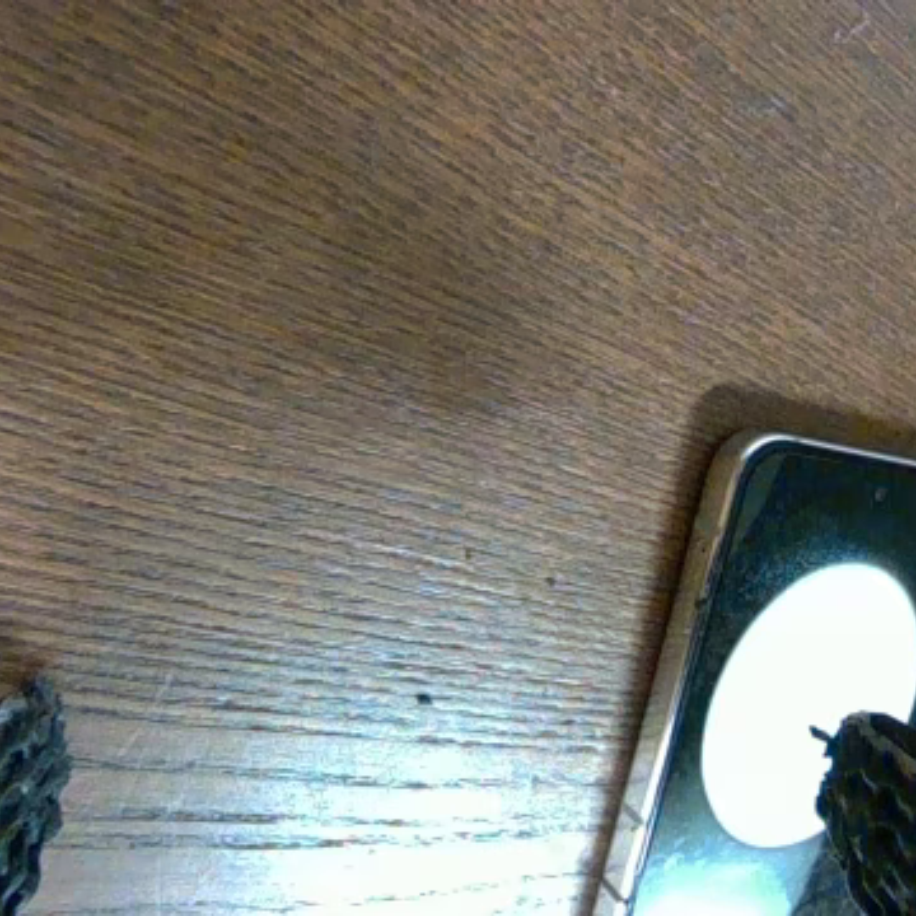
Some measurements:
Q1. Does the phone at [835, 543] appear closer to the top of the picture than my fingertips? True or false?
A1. true

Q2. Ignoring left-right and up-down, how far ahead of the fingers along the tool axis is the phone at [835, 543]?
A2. roughly 2.2 inches

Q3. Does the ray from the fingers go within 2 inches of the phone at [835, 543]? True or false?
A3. false

